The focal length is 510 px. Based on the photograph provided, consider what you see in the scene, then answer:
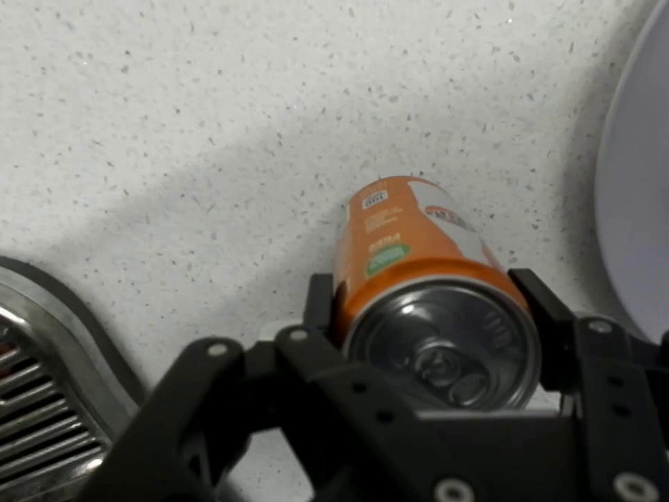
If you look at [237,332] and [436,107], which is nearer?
[436,107]

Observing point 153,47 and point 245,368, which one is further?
point 153,47

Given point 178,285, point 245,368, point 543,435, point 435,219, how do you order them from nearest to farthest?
point 543,435 → point 245,368 → point 435,219 → point 178,285

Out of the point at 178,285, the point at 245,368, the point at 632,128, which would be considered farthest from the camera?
the point at 178,285

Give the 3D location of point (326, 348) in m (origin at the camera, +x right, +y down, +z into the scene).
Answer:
(-0.002, 0.022, 0.114)

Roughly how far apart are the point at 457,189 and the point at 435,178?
0.46 inches

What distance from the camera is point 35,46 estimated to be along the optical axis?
211mm

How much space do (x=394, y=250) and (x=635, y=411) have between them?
7.8 cm

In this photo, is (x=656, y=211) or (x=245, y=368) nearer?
(x=245, y=368)

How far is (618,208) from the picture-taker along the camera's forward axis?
0.731 feet

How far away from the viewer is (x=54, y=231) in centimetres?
25.0

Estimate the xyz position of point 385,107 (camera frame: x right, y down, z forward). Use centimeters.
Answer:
(2.1, -6.1, 21.6)

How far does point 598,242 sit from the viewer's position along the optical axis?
0.228 meters

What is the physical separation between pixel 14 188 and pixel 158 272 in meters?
0.077

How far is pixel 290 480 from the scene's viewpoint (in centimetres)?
32.6

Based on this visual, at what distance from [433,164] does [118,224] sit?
153 millimetres

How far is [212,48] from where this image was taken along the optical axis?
0.682 ft

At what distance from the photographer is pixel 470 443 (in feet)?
0.289

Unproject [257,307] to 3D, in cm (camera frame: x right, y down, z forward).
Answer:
(-4.0, 3.0, 26.6)

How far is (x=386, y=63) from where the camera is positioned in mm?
208

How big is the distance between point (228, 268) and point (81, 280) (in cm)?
7.9

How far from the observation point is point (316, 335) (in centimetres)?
12.1

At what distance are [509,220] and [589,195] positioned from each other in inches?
1.42
